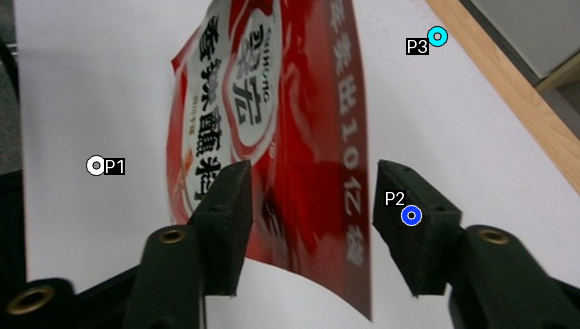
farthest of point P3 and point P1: point P3
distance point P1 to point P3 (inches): 16.6
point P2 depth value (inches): 3.1
